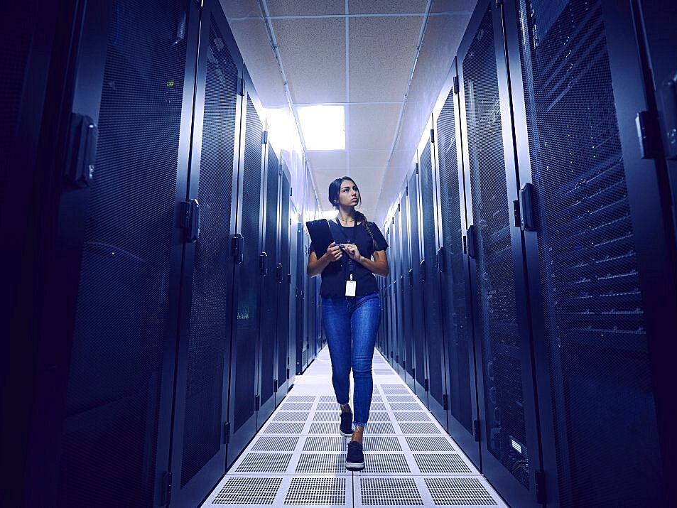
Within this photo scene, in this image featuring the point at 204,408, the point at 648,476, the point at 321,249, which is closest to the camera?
the point at 648,476

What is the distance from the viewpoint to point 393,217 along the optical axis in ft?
16.4

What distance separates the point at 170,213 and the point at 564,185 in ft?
3.80

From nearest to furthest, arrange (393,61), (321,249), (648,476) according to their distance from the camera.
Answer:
(648,476) → (321,249) → (393,61)

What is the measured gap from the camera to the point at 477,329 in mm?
1699

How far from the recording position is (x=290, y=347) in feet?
11.6

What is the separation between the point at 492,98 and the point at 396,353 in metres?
3.81

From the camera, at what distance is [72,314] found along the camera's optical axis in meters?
0.76

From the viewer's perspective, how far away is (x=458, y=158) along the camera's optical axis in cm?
190

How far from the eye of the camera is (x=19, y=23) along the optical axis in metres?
0.69

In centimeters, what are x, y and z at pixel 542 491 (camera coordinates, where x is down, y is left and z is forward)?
(71, -61, 113)

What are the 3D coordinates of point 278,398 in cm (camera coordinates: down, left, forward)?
(111, 46, 290)

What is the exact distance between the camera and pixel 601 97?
2.77 ft

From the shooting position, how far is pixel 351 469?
172cm

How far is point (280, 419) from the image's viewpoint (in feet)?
8.38

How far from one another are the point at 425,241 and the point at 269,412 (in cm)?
171

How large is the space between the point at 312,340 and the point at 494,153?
4858mm

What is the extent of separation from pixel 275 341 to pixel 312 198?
3981mm

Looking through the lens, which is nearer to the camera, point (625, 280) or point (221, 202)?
point (625, 280)

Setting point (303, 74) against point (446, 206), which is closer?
point (446, 206)

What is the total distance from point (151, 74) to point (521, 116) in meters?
1.13

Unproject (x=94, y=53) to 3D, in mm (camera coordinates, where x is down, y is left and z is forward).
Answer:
(-426, 518, 806)
